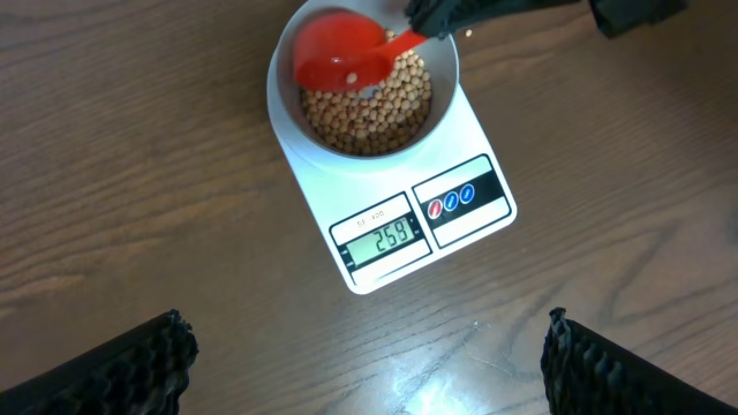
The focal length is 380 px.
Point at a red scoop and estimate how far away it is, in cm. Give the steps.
Pixel: (344, 52)
Edges: (294, 51), (404, 51)
Apparent size = 404 - 294 = 110 px
Actual size: about 6.8 cm
Distance from the camera = focal length * actual size / apparent size = 380 * 6.8 / 110 = 23.5 cm
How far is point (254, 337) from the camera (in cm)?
30.9
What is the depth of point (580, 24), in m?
0.332
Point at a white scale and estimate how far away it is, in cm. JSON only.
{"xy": [406, 205], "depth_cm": 29.8}
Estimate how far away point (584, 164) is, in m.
0.324
